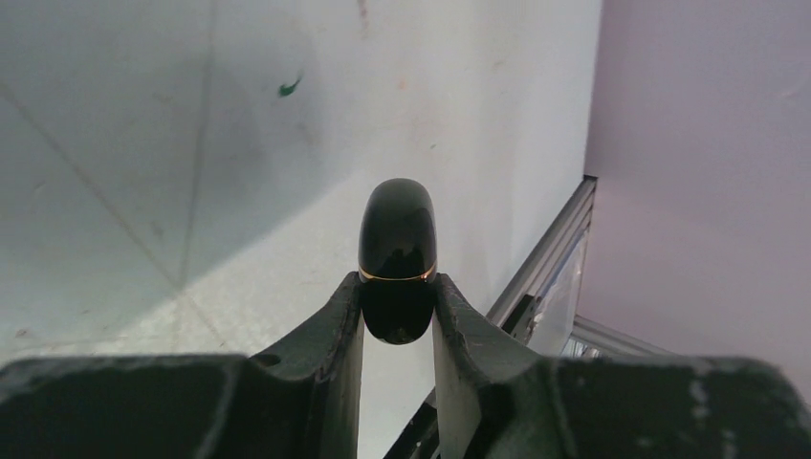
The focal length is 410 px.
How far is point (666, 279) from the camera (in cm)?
57.8
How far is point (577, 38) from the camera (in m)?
0.358
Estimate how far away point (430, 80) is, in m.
0.208
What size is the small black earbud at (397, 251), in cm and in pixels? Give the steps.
Actual span ≈ 5.1 cm
Edges: (397, 179), (397, 343)
Span in pixels = 343 - 179 = 164 px
